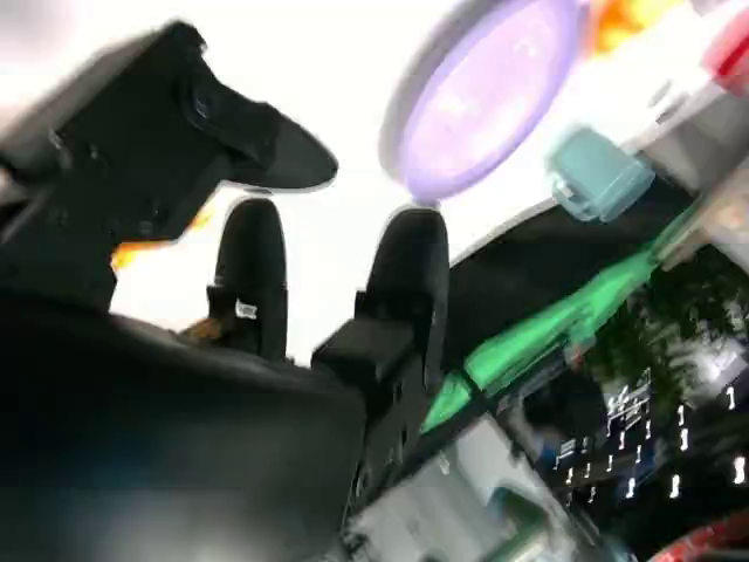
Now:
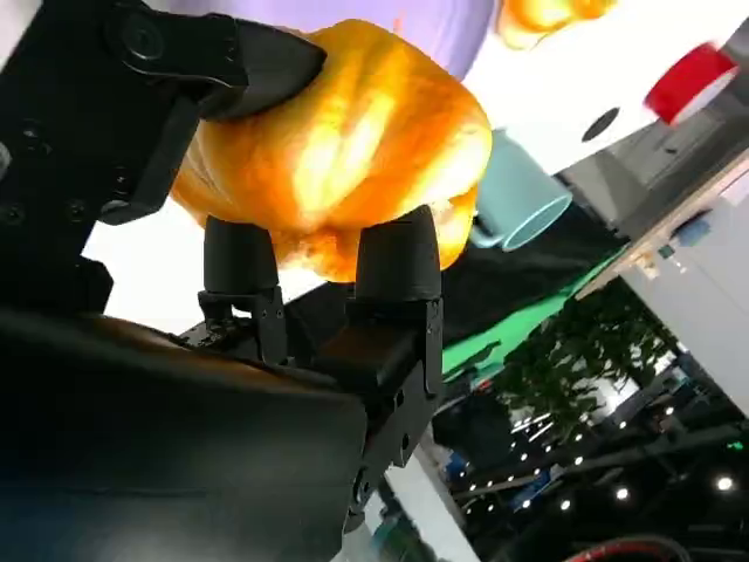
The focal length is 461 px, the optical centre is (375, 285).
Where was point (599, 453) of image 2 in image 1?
[706, 423]
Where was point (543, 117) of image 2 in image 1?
[611, 102]
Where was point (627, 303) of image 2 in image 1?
[715, 261]
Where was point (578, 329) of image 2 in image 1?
[665, 294]
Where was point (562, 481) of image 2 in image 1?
[667, 458]
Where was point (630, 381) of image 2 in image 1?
[729, 340]
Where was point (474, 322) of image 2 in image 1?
[565, 286]
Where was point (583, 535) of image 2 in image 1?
[700, 509]
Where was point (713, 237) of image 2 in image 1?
out of view
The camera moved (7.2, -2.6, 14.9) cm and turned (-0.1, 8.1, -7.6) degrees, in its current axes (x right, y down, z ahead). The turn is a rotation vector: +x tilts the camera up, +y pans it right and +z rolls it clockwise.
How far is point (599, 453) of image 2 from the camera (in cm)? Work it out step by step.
In image 1: (706, 423)
Lens distortion: small
Corrected for the turn = (706, 423) rotated by (0.1, -8.1, 7.6) degrees = (597, 446)
Shift in y = 446 - 453 = -7 px, too small to triangulate
Depth ≈ 446.6 cm
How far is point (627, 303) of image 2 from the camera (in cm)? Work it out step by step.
In image 1: (715, 261)
Lens distortion: small
Corrected for the turn = (715, 261) rotated by (0.1, -8.1, 7.6) degrees = (624, 300)
Shift in x = 624 - 627 = -3 px, too small to triangulate
Depth ≈ 361.0 cm
